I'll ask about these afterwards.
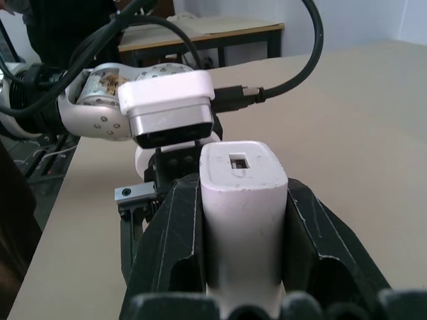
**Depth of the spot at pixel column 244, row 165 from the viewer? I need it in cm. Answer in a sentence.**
The spot at pixel column 244, row 165 sits 8.1 centimetres from the camera.

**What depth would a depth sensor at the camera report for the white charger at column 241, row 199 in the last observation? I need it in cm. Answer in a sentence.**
The white charger at column 241, row 199 in the last observation sits 6.7 centimetres from the camera.

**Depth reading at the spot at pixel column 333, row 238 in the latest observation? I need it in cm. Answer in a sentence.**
The depth of the spot at pixel column 333, row 238 in the latest observation is 6.2 centimetres.

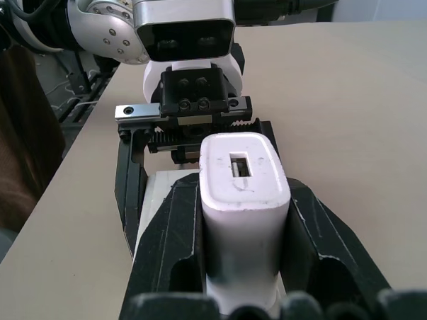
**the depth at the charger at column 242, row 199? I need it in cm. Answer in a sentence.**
In camera coordinates, the charger at column 242, row 199 has a depth of 6.9 centimetres.

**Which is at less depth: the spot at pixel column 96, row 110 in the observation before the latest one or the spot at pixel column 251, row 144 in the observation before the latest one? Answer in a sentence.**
Looking at the spot at pixel column 96, row 110 in the observation before the latest one and the spot at pixel column 251, row 144 in the observation before the latest one, what sits nearer the lens is the spot at pixel column 251, row 144 in the observation before the latest one.

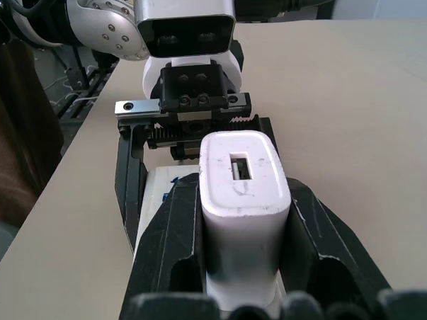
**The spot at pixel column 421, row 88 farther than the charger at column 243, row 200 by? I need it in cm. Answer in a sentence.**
The additional distance from the camera to the spot at pixel column 421, row 88, beyond the charger at column 243, row 200, is 26.6 centimetres.

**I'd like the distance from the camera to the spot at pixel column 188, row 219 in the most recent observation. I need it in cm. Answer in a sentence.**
Measured from the camera, the spot at pixel column 188, row 219 in the most recent observation is 6.6 centimetres away.

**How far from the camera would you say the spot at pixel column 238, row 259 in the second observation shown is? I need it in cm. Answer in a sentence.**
The depth at the spot at pixel column 238, row 259 in the second observation shown is 7.5 centimetres.

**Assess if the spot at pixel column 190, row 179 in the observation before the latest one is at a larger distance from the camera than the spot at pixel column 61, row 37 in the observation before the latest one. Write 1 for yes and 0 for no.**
0

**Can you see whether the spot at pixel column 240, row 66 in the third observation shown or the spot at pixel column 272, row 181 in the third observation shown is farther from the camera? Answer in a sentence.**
Depth comparison of the spot at pixel column 240, row 66 in the third observation shown and the spot at pixel column 272, row 181 in the third observation shown: the farther is the spot at pixel column 240, row 66 in the third observation shown.

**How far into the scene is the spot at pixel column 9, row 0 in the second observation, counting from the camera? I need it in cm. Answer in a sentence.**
Relative to the camera, the spot at pixel column 9, row 0 in the second observation sits at a depth of 21.7 centimetres.

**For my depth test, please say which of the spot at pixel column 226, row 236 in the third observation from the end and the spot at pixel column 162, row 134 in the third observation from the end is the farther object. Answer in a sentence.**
Checking the spot at pixel column 226, row 236 in the third observation from the end against the spot at pixel column 162, row 134 in the third observation from the end, the farther from the camera turns out to be the spot at pixel column 162, row 134 in the third observation from the end.

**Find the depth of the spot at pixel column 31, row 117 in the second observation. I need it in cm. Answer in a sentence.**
Relative to the camera, the spot at pixel column 31, row 117 in the second observation sits at a depth of 77.6 centimetres.

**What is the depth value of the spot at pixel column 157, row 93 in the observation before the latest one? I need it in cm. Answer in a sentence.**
In camera coordinates, the spot at pixel column 157, row 93 in the observation before the latest one has a depth of 16.7 centimetres.

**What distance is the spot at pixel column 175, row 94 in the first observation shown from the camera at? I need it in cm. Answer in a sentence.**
The estimated depth of the spot at pixel column 175, row 94 in the first observation shown from the camera is 13.6 centimetres.

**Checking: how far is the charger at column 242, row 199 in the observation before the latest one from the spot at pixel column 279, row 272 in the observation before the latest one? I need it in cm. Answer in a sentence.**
In the real scene, the charger at column 242, row 199 in the observation before the latest one and the spot at pixel column 279, row 272 in the observation before the latest one are separated by 2.9 centimetres, point to point.

